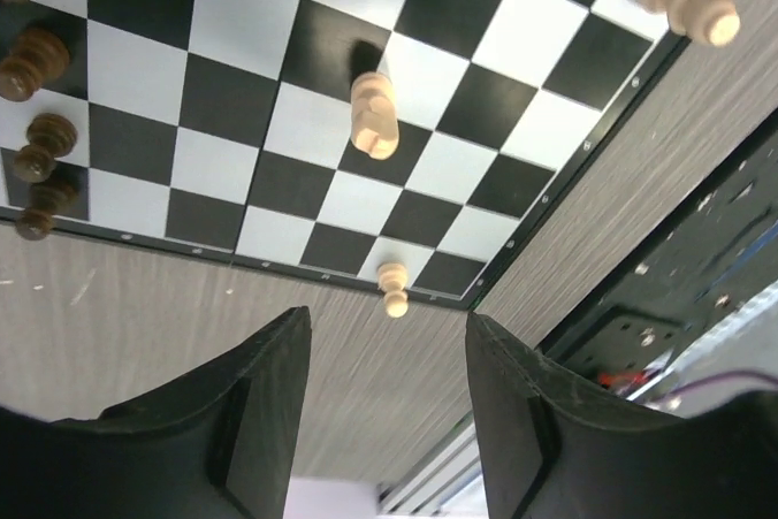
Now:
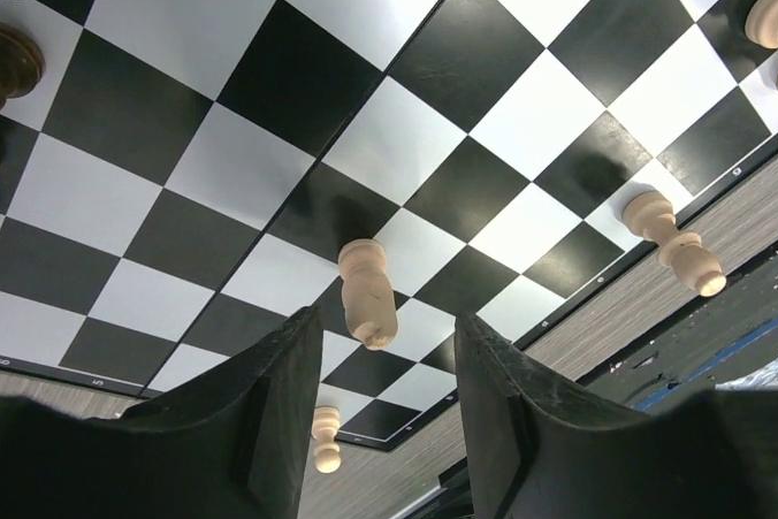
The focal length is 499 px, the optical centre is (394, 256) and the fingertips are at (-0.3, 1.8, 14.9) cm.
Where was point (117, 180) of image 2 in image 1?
[154, 52]
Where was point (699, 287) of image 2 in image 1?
[707, 34]
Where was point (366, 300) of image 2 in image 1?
[364, 115]
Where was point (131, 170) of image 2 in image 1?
[160, 40]
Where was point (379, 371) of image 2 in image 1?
[430, 219]
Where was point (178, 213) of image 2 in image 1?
[207, 75]
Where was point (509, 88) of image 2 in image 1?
out of view
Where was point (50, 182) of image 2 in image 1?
[108, 64]
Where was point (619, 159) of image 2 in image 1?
out of view
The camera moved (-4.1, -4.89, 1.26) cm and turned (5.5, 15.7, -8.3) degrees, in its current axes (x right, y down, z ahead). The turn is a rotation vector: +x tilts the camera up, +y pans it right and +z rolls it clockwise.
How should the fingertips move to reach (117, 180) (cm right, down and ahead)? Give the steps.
In image 1: (154, 52)
Lens distortion: small
Corrected for the turn = (154, 52) rotated by (-5.5, -15.7, 8.3) degrees = (7, 27)
Parallax in y = 27 - 180 = -153 px
Pixels from centre = 27 - 256 = -229 px
Depth = (focal length * move down - pixels from centre * move ahead) / parallax = (499 * (-4.89) - (-229) * 1.26) / (-153) = (-2440.11 - (-288.54)) / (-153) = -2151.57 / (-153) = 14.1 cm
Right of the camera = (x - centre x) * depth / focal length = (117 - 394) * 14.1 / 499 = -7.8 cm
Down from the camera = (y - centre y) * depth / focal length = (180 - 256) * 14.1 / 499 = -2.1 cm
From the fingertips = (right, down, depth) - fingertips = (-7.8, -2.1, 14.1) - (-0.3, 1.8, 14.9) = (-7.5, -3.9, -0.8) cm
Would the fingertips close on that exact spot? no
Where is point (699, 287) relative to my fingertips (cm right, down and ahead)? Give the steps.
In image 1: (707, 34)
Lens distortion: small
Corrected for the turn = (707, 34) rotated by (-5.5, -15.7, 8.3) degrees = (555, 143)
Parallax in x = 555 - 699 = -144 px
Pixels from centre = 555 - 394 = 161 px
Depth = (focal length * move right - pixels from centre * move ahead) / parallax = (499 * (-4.1) - 161 * 1.26) / (-144) = (-2045.9 - 202.86) / (-144) = -2248.76 / (-144) = 15.6 cm
Right of the camera = (x - centre x) * depth / focal length = (699 - 394) * 15.6 / 499 = 9.5 cm
Down from the camera = (y - centre y) * depth / focal length = (287 - 256) * 15.6 / 499 = 1.0 cm
From the fingertips = (right, down, depth) - fingertips = (9.5, 1.0, 15.6) - (-0.3, 1.8, 14.9) = (9.8, -0.8, 0.7) cm
Would the fingertips close on that exact spot? no
